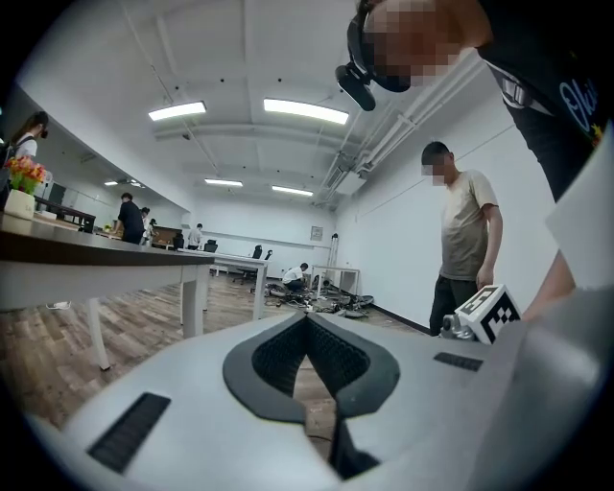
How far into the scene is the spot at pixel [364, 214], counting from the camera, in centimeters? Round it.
Approximately 345cm
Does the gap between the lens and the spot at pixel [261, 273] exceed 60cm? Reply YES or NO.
YES
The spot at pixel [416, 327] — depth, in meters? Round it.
Approximately 1.50m
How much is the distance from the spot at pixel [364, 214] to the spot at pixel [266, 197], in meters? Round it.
Approximately 3.53m
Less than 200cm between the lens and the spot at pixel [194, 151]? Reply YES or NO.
NO
